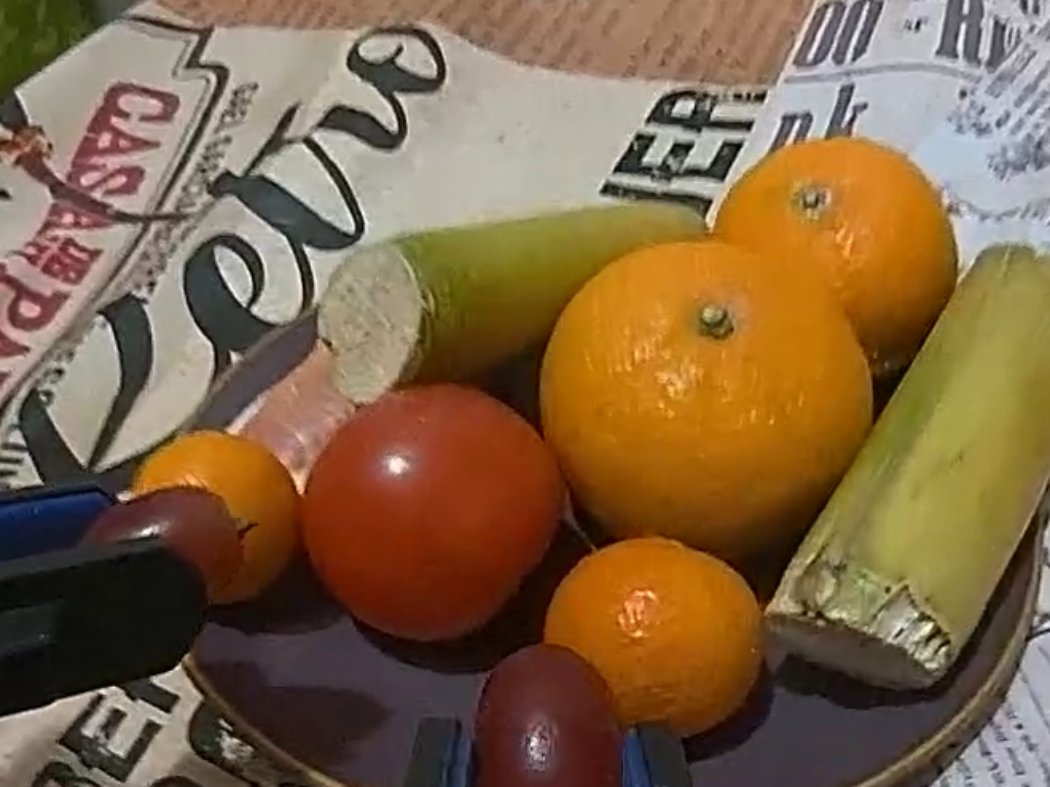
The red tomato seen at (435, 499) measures 4.4 centimetres across.
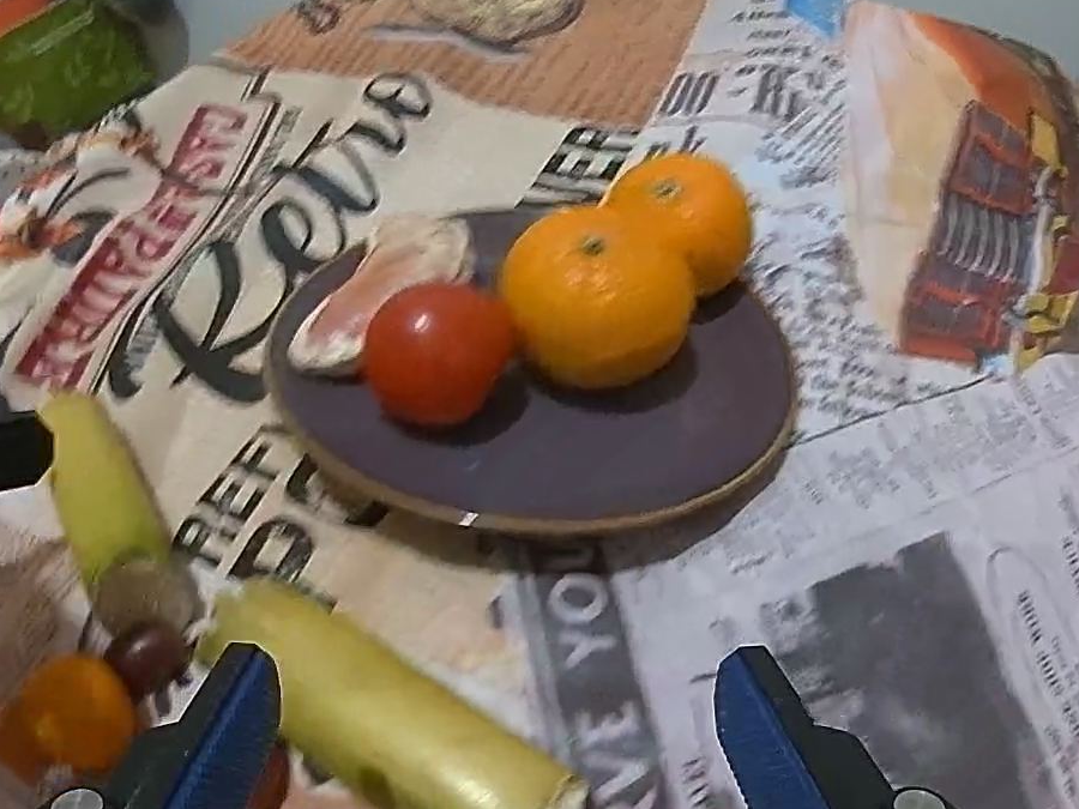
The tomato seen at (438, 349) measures 4.5 centimetres across.
